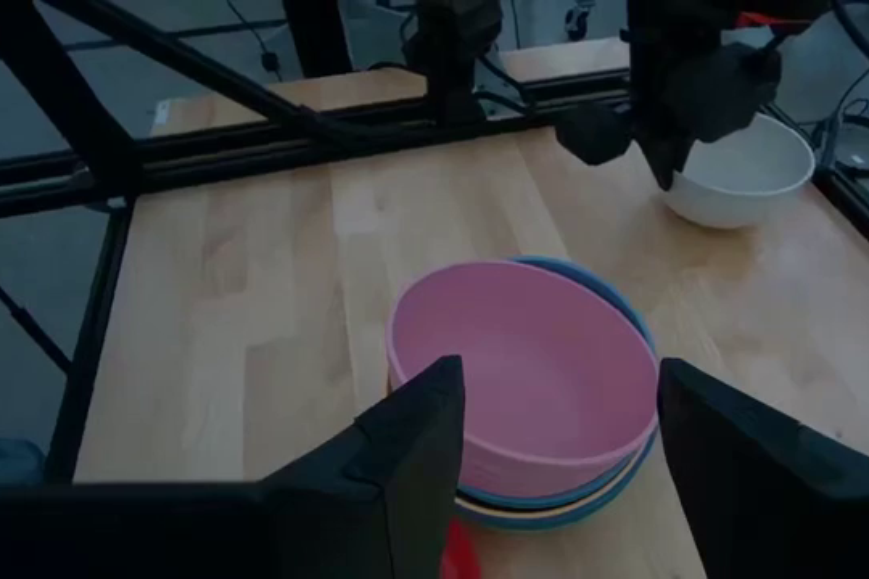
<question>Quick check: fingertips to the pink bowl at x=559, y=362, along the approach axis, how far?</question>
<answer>Roughly 19 cm.</answer>
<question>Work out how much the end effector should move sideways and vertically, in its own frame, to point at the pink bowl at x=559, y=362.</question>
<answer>Move 2 cm right and 10 cm down.</answer>
